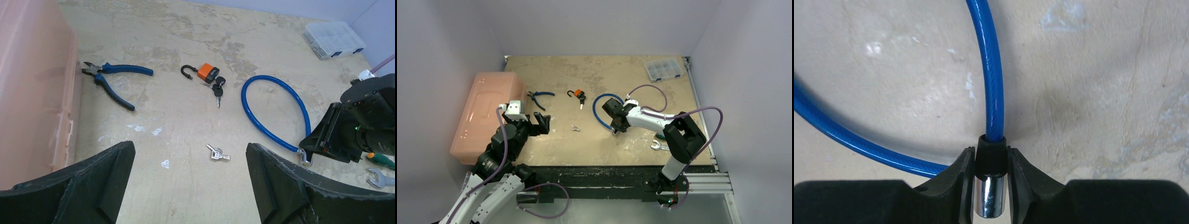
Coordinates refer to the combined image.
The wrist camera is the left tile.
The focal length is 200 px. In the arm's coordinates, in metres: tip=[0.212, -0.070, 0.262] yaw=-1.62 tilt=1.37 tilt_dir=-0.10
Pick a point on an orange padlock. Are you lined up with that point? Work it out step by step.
Orange padlock: at (208, 72)
Where the gripper would land if lowered vertically: (164, 195)
Offset right in the picture: about 0.081 m
Offset up in the picture: about 0.282 m
Picture right, in the arm's axes = (cos(yaw), sin(yaw)) = (cos(-1.62), sin(-1.62)) = (-0.049, -0.999)
Picture up, in the arm's axes = (-sin(yaw), cos(yaw)) = (0.999, -0.049)
Move = offset right * picture right + offset up * picture up = 0.081 * (-0.049, -0.999) + 0.282 * (0.999, -0.049) = (0.278, -0.095) m
Target = tip + move = (0.212, -0.070) + (0.278, -0.095) = (0.490, -0.165) m
Length of the move = sqrt(0.278^2 + (-0.095)^2) = 0.294 m
Lined up (within 0.02 m)? 0.294 >= 0.02, so no
